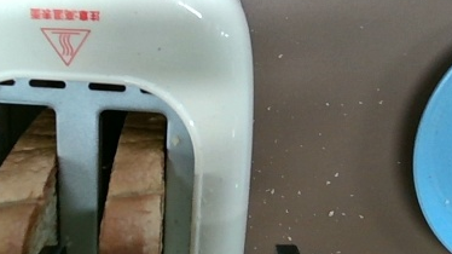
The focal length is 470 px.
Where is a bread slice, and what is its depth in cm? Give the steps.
Location: (132, 220)
Edge pixels: (99, 241), (161, 243)
Size in pixels = √((161 - 99)² + (243 - 241)²) = 62 px
Physical size ≈ 1.8 cm
Depth = focal length · physical size / size in pixels = 470 · 1.8 / 62 = 13.6 cm
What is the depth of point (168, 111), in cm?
16.9
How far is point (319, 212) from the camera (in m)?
0.35
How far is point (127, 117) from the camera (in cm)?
19.4
